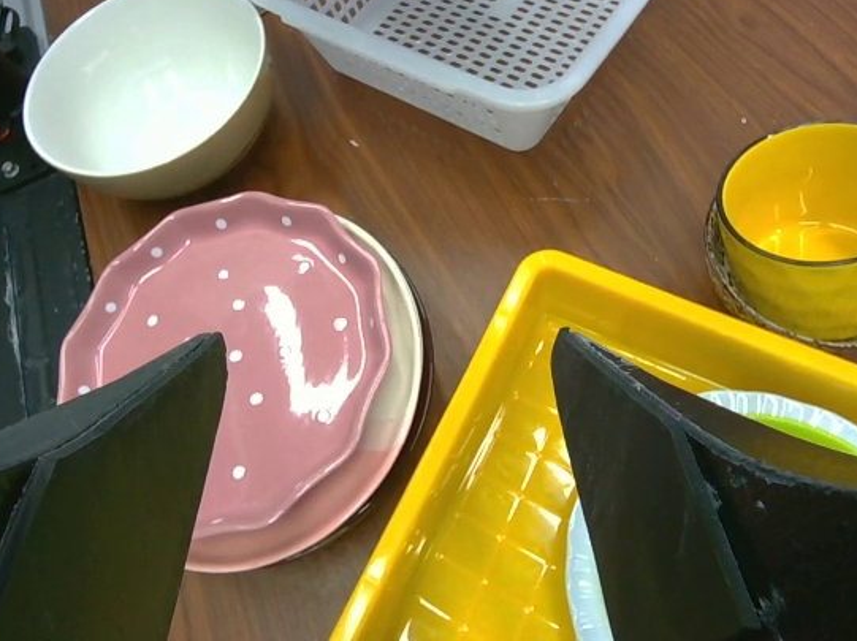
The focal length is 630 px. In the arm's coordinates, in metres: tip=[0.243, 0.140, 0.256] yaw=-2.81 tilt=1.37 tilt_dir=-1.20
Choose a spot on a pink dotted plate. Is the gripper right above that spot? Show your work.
Pink dotted plate: pixel (262, 269)
Going straight down, the gripper lands at: (461, 490)
Offset right in the image ≈ -0.106 m
Offset up in the image ≈ 0.117 m
Image right, in the arm's axes = (cos(yaw), sin(yaw)) = (cos(-2.81), sin(-2.81)) = (-0.946, -0.326)
Image up, in the arm's axes = (-sin(yaw), cos(yaw)) = (0.326, -0.946)
Move = offset right × image right + offset up × image up = -0.106 × (-0.946, -0.326) + 0.117 × (0.326, -0.946) = (0.138, -0.076) m
New position = tip + move = (0.243, 0.140) + (0.138, -0.076) = (0.381, 0.064) m
Distance to move = √(0.138² + (-0.076)²) = 0.158 m
Lined up (within 0.02 m)? 0.158 ≥ 0.02, so no
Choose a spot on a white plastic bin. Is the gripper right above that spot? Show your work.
White plastic bin: pixel (480, 15)
Going straight down, the gripper lands at: (461, 490)
Offset right in the image ≈ 0.035 m
Offset up in the image ≈ 0.377 m
Image right, in the arm's axes = (cos(yaw), sin(yaw)) = (cos(-2.81), sin(-2.81)) = (-0.946, -0.326)
Image up, in the arm's axes = (-sin(yaw), cos(yaw)) = (0.326, -0.946)
Move = offset right × image right + offset up × image up = 0.035 × (-0.946, -0.326) + 0.377 × (0.326, -0.946) = (0.090, -0.368) m
New position = tip + move = (0.243, 0.140) + (0.090, -0.368) = (0.333, -0.228) m
Distance to move = √(0.090² + (-0.368)²) = 0.379 m
Lined up (within 0.02 m)? 0.379 ≥ 0.02, so no
